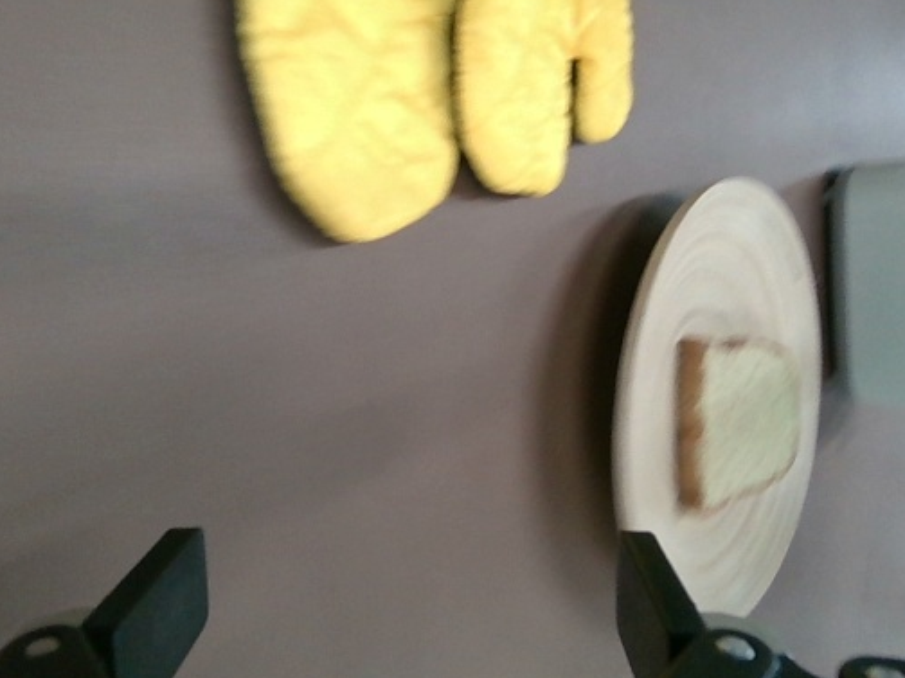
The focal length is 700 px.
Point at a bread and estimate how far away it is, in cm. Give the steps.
Position in the image: (740, 385)
Opposite edges: (738, 339), (738, 497)
Apparent span = 497 - 339 = 158 px
Actual span ≈ 10.8 cm
Distance from the camera = focal length × actual span / apparent span = 700 × 10.8 / 158 = 47.8 cm
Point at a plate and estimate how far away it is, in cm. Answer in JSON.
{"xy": [727, 268], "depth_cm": 49.0}
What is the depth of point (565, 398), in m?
0.40
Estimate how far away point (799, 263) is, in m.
0.56
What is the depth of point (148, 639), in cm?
12.4
